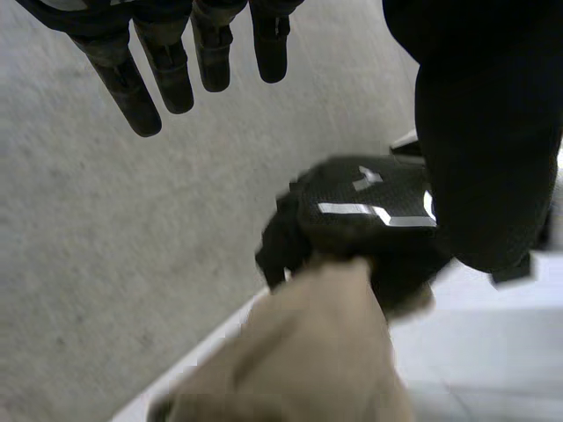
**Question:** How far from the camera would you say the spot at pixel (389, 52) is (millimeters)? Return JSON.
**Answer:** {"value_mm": 1953}

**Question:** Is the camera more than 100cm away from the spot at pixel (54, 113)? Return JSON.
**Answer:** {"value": false}

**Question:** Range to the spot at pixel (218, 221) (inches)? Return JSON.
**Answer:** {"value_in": 31.6}

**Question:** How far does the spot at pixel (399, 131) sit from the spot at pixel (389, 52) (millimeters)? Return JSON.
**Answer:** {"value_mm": 498}

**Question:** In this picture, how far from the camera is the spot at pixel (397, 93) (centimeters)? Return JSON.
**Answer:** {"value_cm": 192.3}

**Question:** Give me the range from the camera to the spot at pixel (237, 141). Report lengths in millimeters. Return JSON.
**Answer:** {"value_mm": 904}

